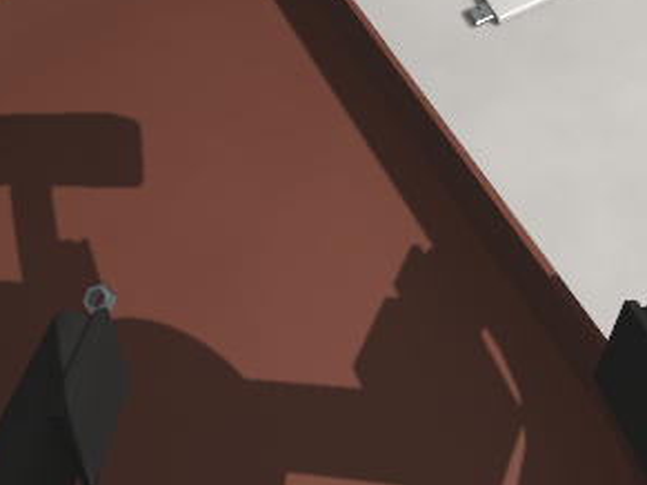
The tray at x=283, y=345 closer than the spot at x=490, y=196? Nope.
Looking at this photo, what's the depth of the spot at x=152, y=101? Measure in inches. Its depth is about 8.8 in.
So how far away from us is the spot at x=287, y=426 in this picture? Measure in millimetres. 172 mm or so.
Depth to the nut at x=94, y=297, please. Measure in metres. It's about 0.197 m away.
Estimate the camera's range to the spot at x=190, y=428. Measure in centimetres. Roughly 17.7 cm from the viewpoint.
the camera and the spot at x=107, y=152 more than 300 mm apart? Nope.
